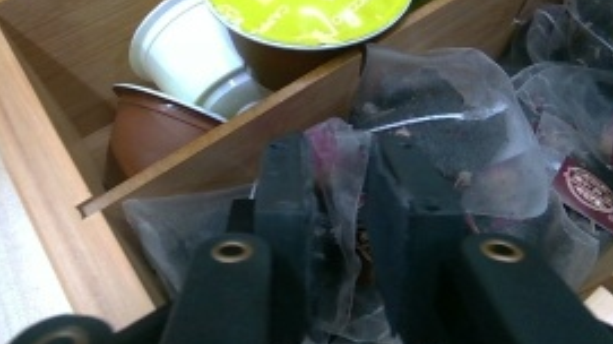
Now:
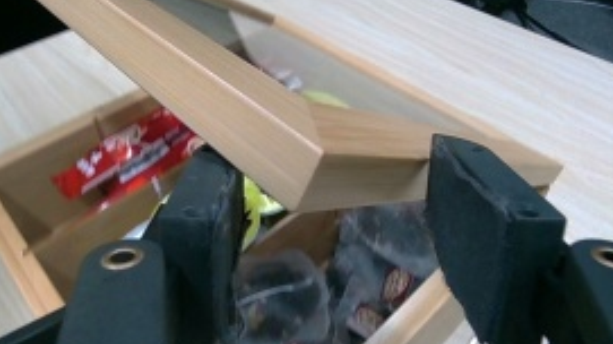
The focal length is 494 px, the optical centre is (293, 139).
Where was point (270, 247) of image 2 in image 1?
[424, 38]
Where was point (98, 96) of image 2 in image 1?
out of view
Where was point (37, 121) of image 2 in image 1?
out of view
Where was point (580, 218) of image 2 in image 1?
out of view
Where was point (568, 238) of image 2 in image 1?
out of view
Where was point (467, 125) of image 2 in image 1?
out of view
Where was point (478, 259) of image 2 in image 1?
on the gripper
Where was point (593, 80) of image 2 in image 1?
out of view
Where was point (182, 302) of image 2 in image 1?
on the gripper
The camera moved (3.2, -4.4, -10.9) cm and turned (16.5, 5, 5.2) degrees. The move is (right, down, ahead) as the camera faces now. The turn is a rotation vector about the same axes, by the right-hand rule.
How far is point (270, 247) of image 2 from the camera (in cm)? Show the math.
Match in image 1: (424, 38)
Lens distortion: small
With the camera's turn undone = (424, 38) rotated by (-16.5, -5, -5.2) degrees = (374, 173)
Shift in x = 374 - 270 = 104 px
Pixels from centre = 374 - 293 = 81 px
Depth = (focal length * move right - pixels from centre * move ahead) / shift = (494 * 3.2 - 81 * (-10.9)) / 104 = (1580.8 - (-882.9)) / 104 = 2463.7 / 104 = 23.7 cm
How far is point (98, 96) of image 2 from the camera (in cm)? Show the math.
Match in image 1: out of view, so can't triangulate
Depth: about 44.2 cm
